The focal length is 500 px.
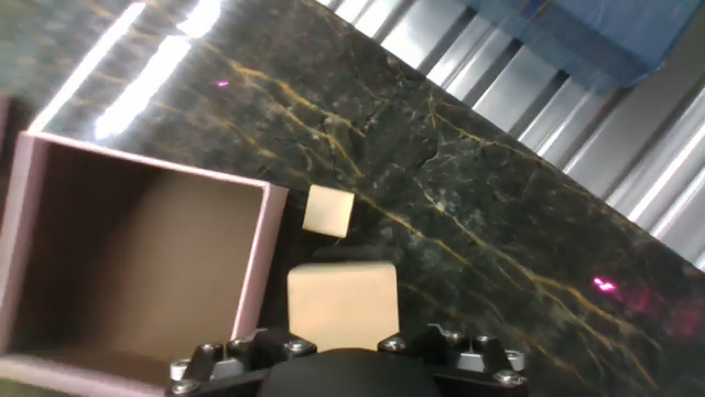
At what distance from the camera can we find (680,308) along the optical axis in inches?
13.96

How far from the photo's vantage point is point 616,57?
0.297 meters

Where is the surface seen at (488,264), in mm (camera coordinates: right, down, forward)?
(95, 50, 357)

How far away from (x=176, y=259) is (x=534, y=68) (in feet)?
0.959

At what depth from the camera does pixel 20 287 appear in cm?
31.1

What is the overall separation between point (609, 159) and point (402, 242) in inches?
6.29

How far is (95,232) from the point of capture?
1.180 feet

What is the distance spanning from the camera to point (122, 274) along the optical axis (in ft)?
1.179

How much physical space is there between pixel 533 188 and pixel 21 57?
384mm

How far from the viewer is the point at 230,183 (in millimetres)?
359

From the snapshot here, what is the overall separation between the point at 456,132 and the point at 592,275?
14.0 cm

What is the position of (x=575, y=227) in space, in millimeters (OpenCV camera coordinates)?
(157, 24, 357)

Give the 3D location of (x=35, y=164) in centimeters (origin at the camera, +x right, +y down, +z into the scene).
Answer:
(-19.3, -1.7, 30.2)

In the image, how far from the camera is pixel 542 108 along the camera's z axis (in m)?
0.360

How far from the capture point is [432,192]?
35.9 cm

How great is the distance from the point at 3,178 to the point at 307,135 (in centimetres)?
22.5

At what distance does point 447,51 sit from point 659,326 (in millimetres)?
247

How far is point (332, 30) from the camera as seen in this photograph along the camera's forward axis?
0.361 m
